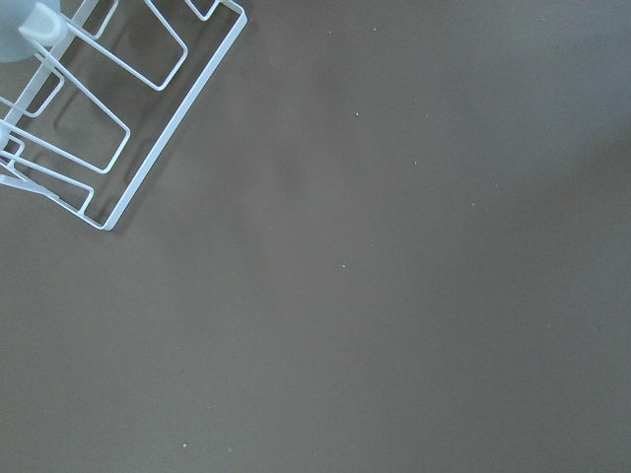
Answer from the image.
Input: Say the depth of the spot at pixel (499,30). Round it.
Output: Close to 41 cm.
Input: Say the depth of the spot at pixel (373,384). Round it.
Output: Close to 39 cm.
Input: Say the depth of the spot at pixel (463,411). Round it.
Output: Close to 39 cm.
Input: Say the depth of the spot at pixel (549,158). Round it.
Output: Close to 40 cm.
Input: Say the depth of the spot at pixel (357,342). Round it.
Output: Close to 40 cm.
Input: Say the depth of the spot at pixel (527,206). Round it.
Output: Close to 40 cm.
